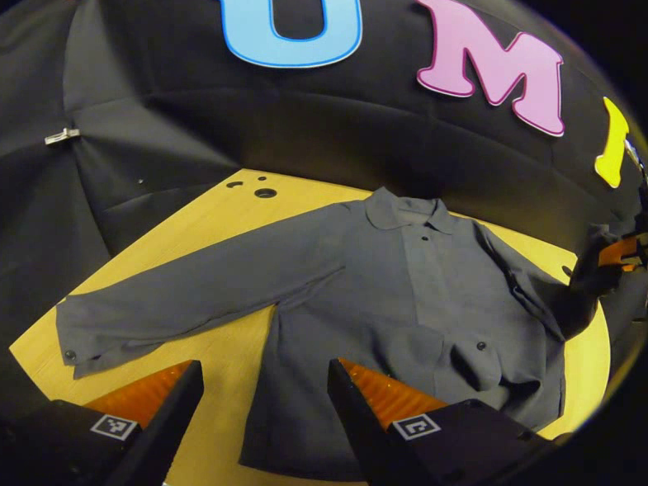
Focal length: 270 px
Tell me the distance between the camera and point column 252, row 77. Write numbers in words. Four hundred sixty millimetres
What is the distance between the camera and point column 121, row 419? Write numbers in words. Fifty-three millimetres
does point column 53, row 177 exceed 200 millimetres in distance from the camera
True or false? True
